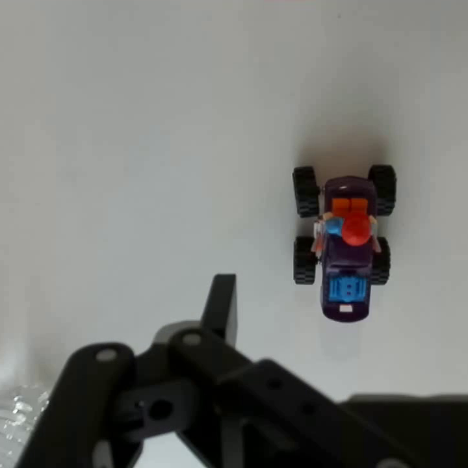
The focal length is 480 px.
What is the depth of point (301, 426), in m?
0.081
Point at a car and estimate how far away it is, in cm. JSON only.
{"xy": [344, 246], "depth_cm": 23.0}
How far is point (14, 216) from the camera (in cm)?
28.0
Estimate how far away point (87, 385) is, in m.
0.097
